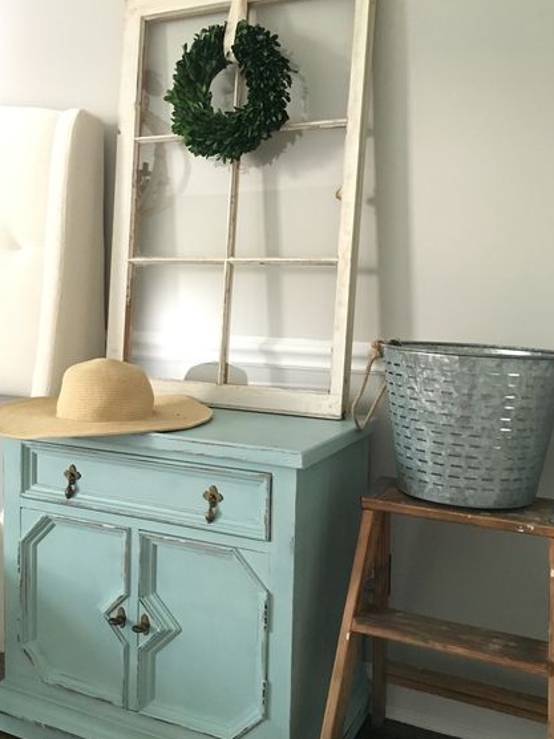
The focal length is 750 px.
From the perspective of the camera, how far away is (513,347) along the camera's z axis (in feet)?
5.37

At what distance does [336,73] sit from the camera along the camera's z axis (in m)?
1.87

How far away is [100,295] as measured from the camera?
2168mm

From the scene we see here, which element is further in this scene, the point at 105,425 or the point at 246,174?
the point at 246,174

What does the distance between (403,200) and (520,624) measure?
3.50ft

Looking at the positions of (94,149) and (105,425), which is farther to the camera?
(94,149)

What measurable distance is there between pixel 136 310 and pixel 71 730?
3.53 ft

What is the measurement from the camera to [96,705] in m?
1.69

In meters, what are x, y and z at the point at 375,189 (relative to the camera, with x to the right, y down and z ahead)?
(0.24, -0.45, 1.87)

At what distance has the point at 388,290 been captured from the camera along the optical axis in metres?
1.87

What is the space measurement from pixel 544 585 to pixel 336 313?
2.67ft

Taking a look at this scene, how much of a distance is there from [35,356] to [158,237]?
493 millimetres

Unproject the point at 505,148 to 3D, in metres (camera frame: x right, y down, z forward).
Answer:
(0.53, -0.51, 1.75)

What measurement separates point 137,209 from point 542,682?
1596 millimetres

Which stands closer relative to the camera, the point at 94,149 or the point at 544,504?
the point at 544,504

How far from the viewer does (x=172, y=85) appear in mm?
2067

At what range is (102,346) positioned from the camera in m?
2.19

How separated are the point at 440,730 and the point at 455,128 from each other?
148 centimetres

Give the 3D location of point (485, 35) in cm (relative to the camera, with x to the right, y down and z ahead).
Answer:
(49, -78, 176)

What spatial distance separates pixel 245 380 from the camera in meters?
1.96

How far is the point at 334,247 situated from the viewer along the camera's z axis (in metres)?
1.89
